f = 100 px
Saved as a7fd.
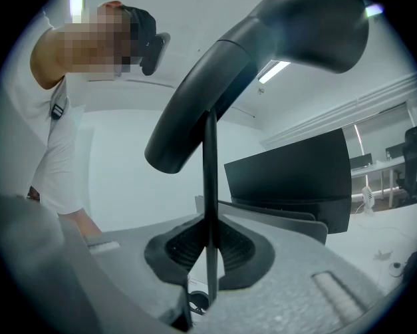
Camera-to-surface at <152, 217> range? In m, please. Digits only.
1.23
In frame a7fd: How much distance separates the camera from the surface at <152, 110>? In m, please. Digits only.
1.56
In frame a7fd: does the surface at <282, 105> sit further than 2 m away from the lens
yes
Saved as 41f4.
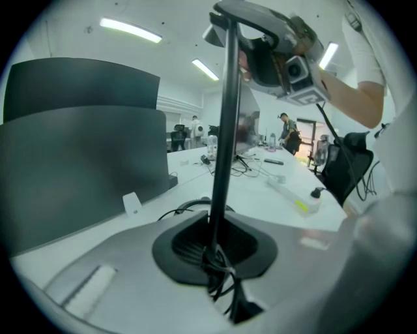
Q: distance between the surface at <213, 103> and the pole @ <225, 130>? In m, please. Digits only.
5.18
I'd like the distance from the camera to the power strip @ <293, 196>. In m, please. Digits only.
0.26
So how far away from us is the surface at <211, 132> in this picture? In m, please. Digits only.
2.23
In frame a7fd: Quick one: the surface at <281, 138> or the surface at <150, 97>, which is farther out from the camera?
surface at <281, 138>
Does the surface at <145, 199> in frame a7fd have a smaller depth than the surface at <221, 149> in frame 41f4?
no
